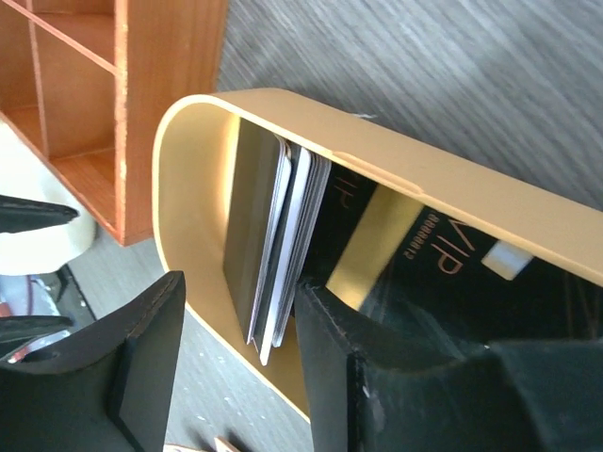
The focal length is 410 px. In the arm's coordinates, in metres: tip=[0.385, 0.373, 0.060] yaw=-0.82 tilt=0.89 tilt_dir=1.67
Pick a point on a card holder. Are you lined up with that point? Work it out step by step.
Card holder: at (568, 234)
Spot straight below the gripper: (251, 273)
Offset right in the picture: about 0.088 m
Offset up in the picture: about 0.042 m
Picture right, in the arm's axes = (cos(yaw), sin(yaw)) = (cos(-0.82), sin(-0.82)) = (0.682, -0.731)
Picture up, in the arm's axes = (-sin(yaw), cos(yaw)) = (0.731, 0.682)
Move = offset right * picture right + offset up * picture up = 0.088 * (0.682, -0.731) + 0.042 * (0.731, 0.682) = (0.091, -0.036) m
Goal = tip + move = (0.385, 0.373) + (0.091, -0.036) = (0.476, 0.337) m
Length of the move = sqrt(0.091^2 + (-0.036)^2) = 0.098 m
Lined up (within 0.02 m)? 0.098 >= 0.02, so no
